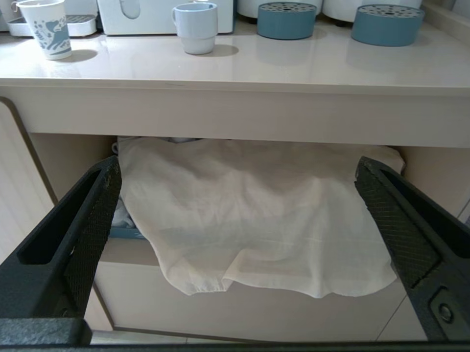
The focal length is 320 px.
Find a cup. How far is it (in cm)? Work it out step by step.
Pixel: (194, 15)
Opposite edges: (177, 29), (217, 26)
Size in pixels = √((217 - 177)² + (29 - 26)²) = 40 px
Real size ≈ 7.0 cm
Distance from the camera = focal length · real size / size in pixels = 320 · 7.0 / 40 = 56.0 cm
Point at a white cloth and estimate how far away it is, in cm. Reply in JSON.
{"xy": [250, 214], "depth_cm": 77.0}
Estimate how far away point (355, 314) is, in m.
0.848
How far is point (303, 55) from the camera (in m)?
0.565
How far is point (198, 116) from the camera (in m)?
0.523
